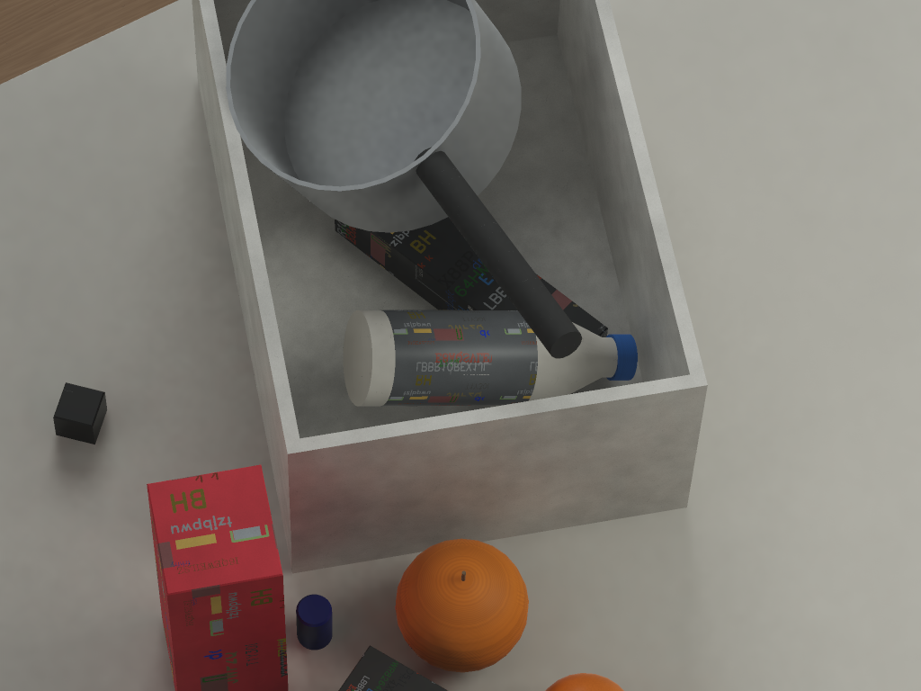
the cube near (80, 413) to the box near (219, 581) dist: 28 centimeters.
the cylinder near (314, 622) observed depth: 238 centimeters.
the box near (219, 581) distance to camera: 222 centimeters.
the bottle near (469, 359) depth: 239 centimeters.
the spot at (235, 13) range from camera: 254 centimeters.
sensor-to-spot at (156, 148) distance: 259 centimeters.
